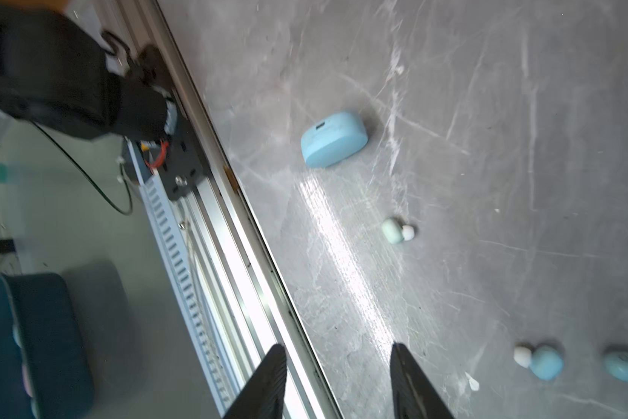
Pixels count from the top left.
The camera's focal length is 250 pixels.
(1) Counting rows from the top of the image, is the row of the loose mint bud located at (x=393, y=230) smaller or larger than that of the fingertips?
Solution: smaller
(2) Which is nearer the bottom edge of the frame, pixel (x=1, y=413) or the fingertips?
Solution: pixel (x=1, y=413)
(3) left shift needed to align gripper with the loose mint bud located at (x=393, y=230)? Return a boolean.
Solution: false
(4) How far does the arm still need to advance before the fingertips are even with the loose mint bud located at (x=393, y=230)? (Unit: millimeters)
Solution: 119 mm
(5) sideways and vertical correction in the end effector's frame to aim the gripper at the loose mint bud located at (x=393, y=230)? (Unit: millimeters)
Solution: 49 mm to the right; 20 mm down
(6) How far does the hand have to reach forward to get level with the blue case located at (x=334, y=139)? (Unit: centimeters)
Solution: 14.3 cm
